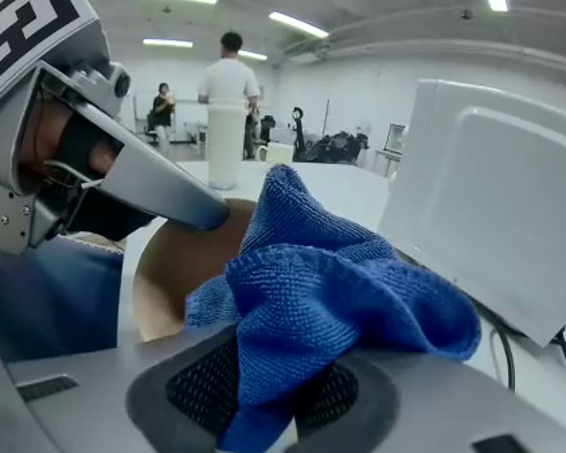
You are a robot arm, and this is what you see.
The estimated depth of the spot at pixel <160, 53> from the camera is 350 cm.
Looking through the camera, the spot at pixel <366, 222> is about 39 cm away.
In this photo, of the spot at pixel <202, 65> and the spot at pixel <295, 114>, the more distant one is the spot at pixel <202, 65>.
